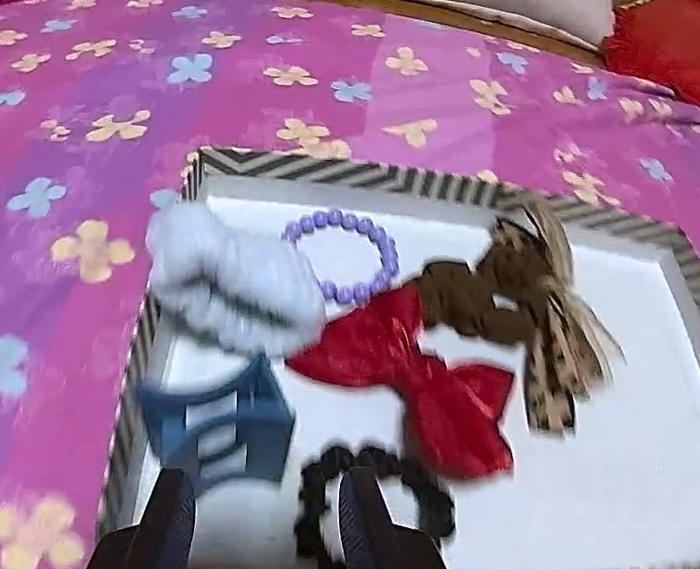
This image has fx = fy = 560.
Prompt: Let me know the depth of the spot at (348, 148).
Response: 369 mm

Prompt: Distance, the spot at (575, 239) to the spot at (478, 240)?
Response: 73 mm

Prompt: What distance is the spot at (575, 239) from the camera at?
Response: 353 mm

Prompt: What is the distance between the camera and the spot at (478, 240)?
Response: 340 mm

